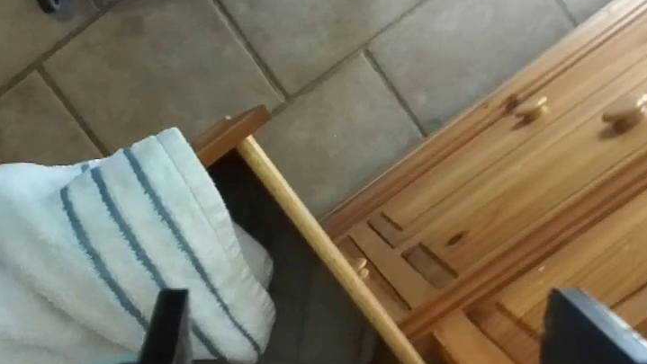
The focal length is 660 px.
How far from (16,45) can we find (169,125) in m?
0.286

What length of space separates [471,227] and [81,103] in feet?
2.281

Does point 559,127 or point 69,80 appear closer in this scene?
point 559,127

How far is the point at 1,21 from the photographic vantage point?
3.508ft

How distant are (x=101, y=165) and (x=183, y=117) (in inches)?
28.80

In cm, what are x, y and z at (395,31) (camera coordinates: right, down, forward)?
(11.7, -25.1, 115.3)

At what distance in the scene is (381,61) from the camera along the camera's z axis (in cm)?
115.7

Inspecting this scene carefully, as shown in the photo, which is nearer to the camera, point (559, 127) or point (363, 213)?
point (559, 127)

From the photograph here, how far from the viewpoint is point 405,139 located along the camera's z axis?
3.893 ft

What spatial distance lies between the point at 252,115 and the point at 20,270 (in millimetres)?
171

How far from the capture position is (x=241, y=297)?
1.416 ft

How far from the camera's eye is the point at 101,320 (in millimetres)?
389

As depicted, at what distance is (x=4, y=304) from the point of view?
394 millimetres

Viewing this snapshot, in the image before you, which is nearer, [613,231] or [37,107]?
[613,231]

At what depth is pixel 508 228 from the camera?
2.281 ft

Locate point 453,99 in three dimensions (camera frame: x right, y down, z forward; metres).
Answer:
(0.220, -0.140, 1.180)

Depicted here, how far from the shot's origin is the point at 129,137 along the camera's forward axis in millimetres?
1118

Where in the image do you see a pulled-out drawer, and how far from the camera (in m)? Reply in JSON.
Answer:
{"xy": [343, 270], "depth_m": 0.434}
